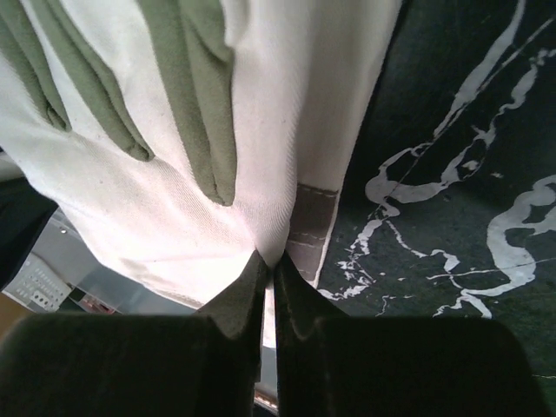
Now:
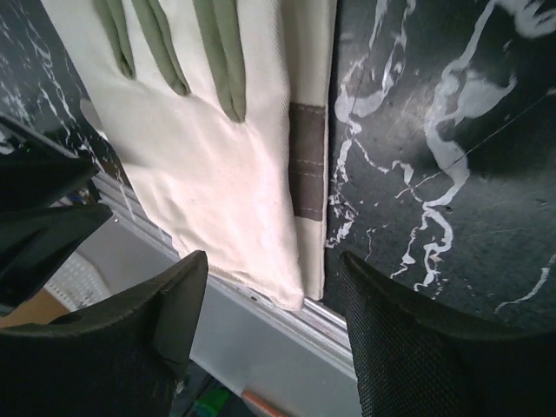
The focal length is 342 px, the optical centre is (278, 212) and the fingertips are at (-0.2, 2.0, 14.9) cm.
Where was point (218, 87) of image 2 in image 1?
[196, 169]
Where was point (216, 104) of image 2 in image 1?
[192, 182]
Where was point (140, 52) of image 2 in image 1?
[76, 108]
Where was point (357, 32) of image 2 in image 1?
[419, 116]
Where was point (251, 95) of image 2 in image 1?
[243, 188]
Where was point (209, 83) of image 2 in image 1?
[183, 161]
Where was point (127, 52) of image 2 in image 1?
[55, 102]
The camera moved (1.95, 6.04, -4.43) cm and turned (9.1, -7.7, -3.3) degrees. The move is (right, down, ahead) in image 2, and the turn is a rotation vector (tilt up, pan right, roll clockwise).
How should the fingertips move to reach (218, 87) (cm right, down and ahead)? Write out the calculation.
Match in image 1: (196, 169)
Lens distortion: small
Corrected for the turn = (196, 169) rotated by (-9.1, 7.7, 3.3) degrees = (245, 221)
Shift in y = 221 - 87 = 134 px
Pixels from centre = 221 - 212 = 9 px
Depth = (focal length * move down - pixels from centre * move ahead) / shift = (342 * 6.04 - 9 * (-4.43)) / 134 = (2065.68 - (-39.87)) / 134 = 2105.55 / 134 = 15.7 cm
Right of the camera = (x - centre x) * depth / focal length = (218 - 278) * 15.7 / 342 = -2.8 cm
Down from the camera = (y - centre y) * depth / focal length = (87 - 212) * 15.7 / 342 = -5.7 cm
Offset = (right, down, depth) - fingertips = (-2.8, -5.7, 15.7) - (-0.2, 2.0, 14.9) = (-2.6, -7.7, 0.8) cm
Between the fingers? no
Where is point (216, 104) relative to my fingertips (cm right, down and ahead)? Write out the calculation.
Match in image 1: (192, 182)
Lens distortion: small
Corrected for the turn = (192, 182) rotated by (-9.1, 7.7, 3.3) degrees = (240, 233)
Shift in y = 233 - 104 = 129 px
Pixels from centre = 233 - 212 = 21 px
Depth = (focal length * move down - pixels from centre * move ahead) / shift = (342 * 6.04 - 21 * (-4.43)) / 129 = (2065.68 - (-93.03)) / 129 = 2158.71 / 129 = 16.7 cm
Right of the camera = (x - centre x) * depth / focal length = (216 - 278) * 16.7 / 342 = -3.0 cm
Down from the camera = (y - centre y) * depth / focal length = (104 - 212) * 16.7 / 342 = -5.3 cm
Offset = (right, down, depth) - fingertips = (-3.0, -5.3, 16.7) - (-0.2, 2.0, 14.9) = (-2.8, -7.3, 1.8) cm
Between the fingers? no
